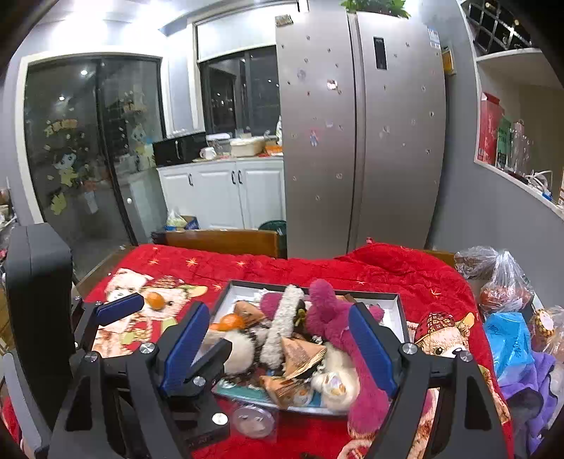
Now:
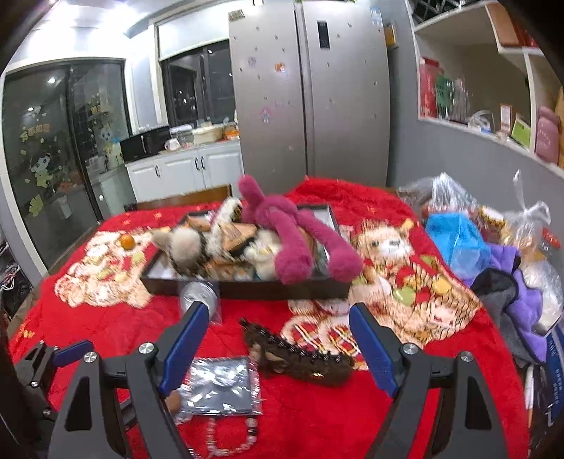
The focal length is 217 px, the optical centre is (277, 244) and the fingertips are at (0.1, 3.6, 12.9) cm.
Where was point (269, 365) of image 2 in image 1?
out of view
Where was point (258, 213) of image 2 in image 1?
[331, 330]
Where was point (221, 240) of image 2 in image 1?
[281, 356]
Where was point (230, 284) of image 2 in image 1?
[291, 412]
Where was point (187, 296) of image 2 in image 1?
[240, 416]
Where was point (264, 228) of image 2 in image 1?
[335, 347]
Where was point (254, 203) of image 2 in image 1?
[328, 318]
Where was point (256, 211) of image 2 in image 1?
[327, 325]
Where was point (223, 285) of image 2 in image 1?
[282, 411]
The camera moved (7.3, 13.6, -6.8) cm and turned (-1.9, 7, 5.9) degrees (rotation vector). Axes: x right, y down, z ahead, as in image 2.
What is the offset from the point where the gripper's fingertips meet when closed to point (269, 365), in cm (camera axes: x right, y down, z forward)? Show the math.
Same point in image 1: out of view, so can't triangulate
Depth by eye ≈ 19.7 cm
Right of the camera ≈ -0.9 cm
Down from the camera ≈ 12.4 cm
Offset = (right, down, depth) - fingertips = (-0.9, 12.4, 19.7) - (0.1, 3.6, 12.9) = (-1.0, 8.8, 6.8) cm
Between the fingers? no
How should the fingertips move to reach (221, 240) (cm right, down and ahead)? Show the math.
Same point in image 1: (281, 356)
Lens distortion: small
With the camera's turn undone = (281, 356) rotated by (1.9, -7, -5.9) degrees = (266, 348)
Shift in y = 348 - 240 = 108 px
Pixels from centre = 348 - 244 = 104 px
Depth = (focal length × move down - pixels from centre × move ahead) / shift = (217 × 13.6 - 104 × (-6.8)) / 108 = (2951.2 - (-707.2)) / 108 = 3658.4 / 108 = 33.9 cm
Right of the camera ≈ -9.0 cm
Down from the camera ≈ -0.5 cm
Offset = (right, down, depth) - fingertips = (-9.0, -0.5, 33.9) - (0.1, 3.6, 12.9) = (-9.1, -4.1, 21.0) cm
Between the fingers? no
